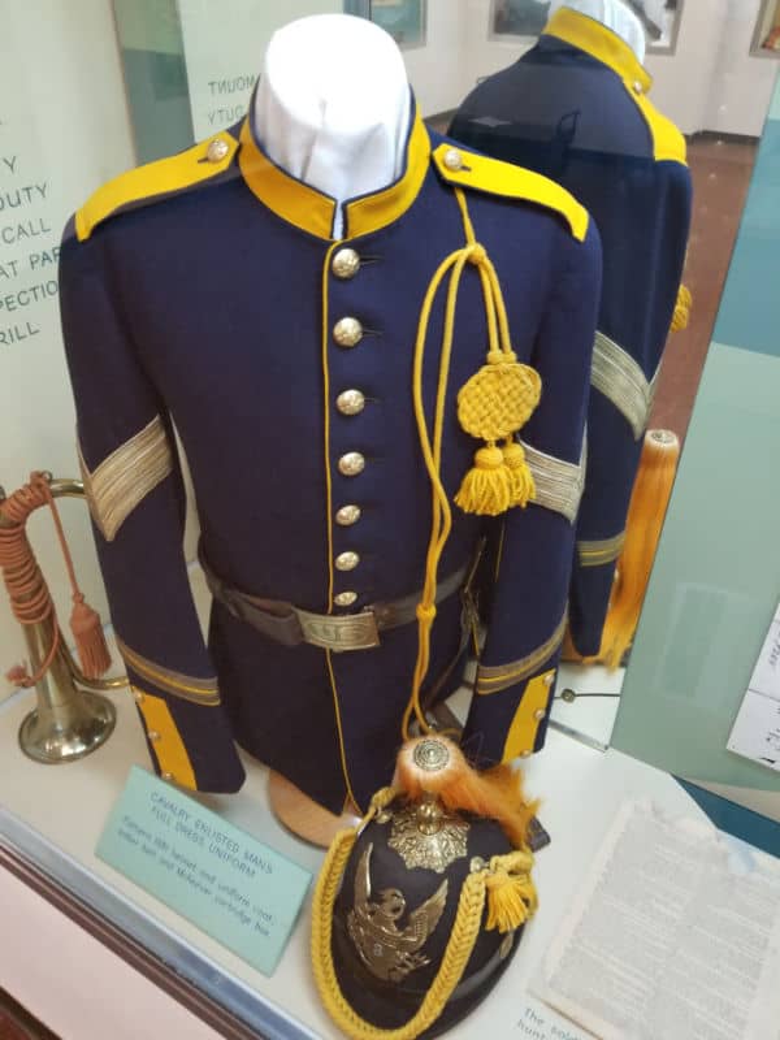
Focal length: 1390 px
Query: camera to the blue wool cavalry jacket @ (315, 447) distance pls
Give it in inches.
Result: 49.4
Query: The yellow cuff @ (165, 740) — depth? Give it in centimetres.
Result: 150.4
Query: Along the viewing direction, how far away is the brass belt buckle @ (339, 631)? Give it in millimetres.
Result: 1390
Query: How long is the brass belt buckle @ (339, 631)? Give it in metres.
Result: 0.078
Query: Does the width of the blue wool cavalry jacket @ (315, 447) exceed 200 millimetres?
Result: Yes.
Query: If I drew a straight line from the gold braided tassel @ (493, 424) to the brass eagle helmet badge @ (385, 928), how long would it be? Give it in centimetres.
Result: 49.0
